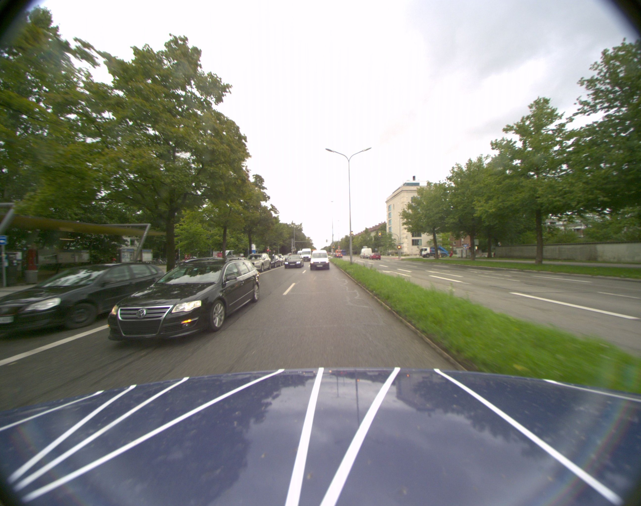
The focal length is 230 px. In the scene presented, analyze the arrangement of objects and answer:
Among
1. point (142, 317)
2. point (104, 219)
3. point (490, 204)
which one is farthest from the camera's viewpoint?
point (104, 219)

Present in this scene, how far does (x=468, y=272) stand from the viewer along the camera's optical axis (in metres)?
16.7

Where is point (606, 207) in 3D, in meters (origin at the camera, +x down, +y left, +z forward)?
(-3.46, -20.70, 16.39)

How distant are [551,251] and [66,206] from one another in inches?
1729

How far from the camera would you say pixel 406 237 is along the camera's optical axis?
7493cm

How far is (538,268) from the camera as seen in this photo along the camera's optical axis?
57.5ft

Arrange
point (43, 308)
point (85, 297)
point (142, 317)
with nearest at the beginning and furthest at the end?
point (142, 317)
point (43, 308)
point (85, 297)

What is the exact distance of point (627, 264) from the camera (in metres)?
17.9

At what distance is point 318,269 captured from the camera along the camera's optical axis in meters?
19.9

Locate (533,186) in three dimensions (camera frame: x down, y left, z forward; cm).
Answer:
(-493, -1520, 1618)

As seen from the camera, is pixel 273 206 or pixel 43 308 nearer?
pixel 43 308

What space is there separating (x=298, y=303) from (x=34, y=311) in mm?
5880

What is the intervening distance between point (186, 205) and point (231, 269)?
8.05 metres

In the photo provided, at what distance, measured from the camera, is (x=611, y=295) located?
26.0ft

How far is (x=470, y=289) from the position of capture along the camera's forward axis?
9109 mm

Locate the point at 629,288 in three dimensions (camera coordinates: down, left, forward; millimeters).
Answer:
(1387, -12926, 9461)

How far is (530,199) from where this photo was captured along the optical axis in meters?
17.0

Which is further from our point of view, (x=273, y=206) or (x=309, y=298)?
(x=273, y=206)

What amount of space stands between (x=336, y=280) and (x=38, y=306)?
10.9 m

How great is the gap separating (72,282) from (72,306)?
13.3 meters

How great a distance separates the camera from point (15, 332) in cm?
439

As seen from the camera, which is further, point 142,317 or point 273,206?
point 273,206

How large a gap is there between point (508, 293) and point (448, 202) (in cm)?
2064
